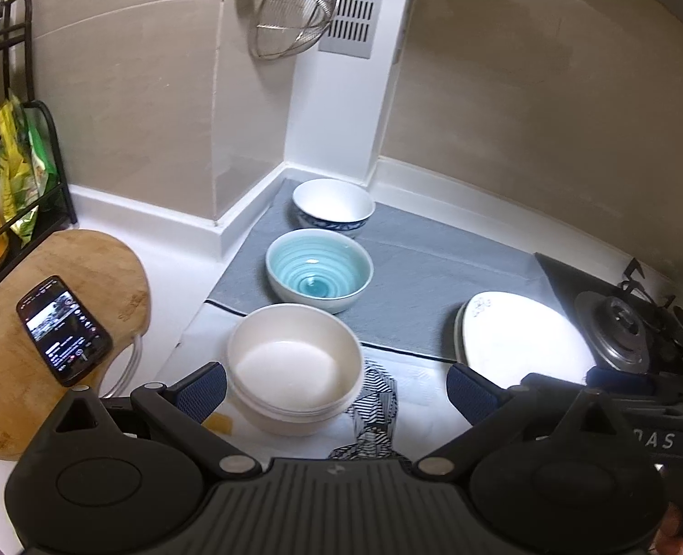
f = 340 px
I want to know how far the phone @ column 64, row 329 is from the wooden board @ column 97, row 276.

9 centimeters

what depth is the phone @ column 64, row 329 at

26 centimeters

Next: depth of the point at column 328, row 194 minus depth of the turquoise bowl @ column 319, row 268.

8 centimeters

